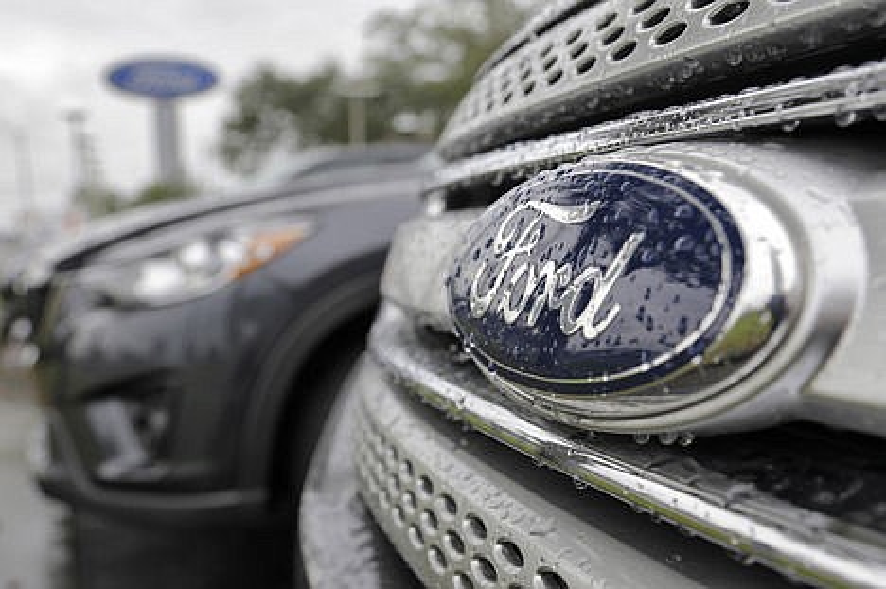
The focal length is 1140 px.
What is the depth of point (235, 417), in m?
3.748
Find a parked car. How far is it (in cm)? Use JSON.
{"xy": [211, 339], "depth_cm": 375.7}
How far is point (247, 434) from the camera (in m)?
3.764
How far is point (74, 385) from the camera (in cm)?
384.4
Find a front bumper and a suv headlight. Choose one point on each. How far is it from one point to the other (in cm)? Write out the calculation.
Front bumper: pixel (129, 500), depth ≈ 372.4 cm
Suv headlight: pixel (192, 266), depth ≈ 384.2 cm
Difference across the image ≈ 79.2 cm
Depth difference = 384.2 - 372.4 = 11.8 cm
Straight-line distance = sqrt(difference across the image^2 + depth difference^2) = sqrt(79.2^2 + 11.8^2) = 80.1 cm
